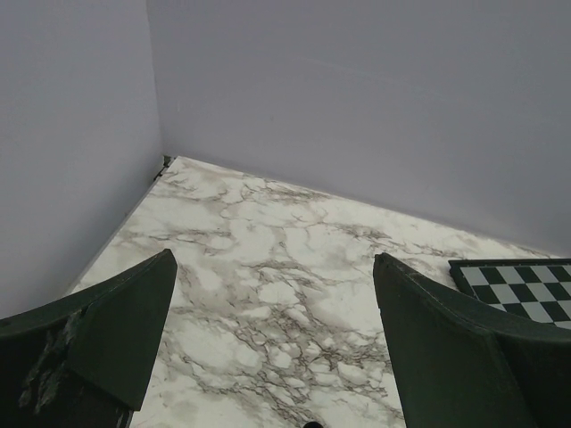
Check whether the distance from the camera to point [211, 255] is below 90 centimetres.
Yes
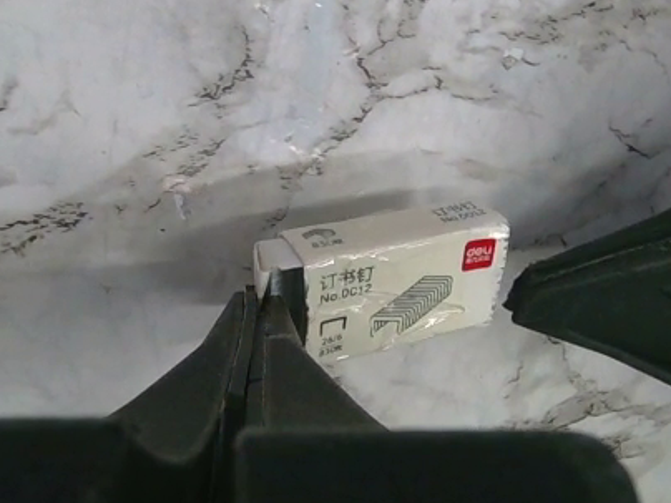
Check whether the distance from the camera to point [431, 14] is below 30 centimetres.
Yes
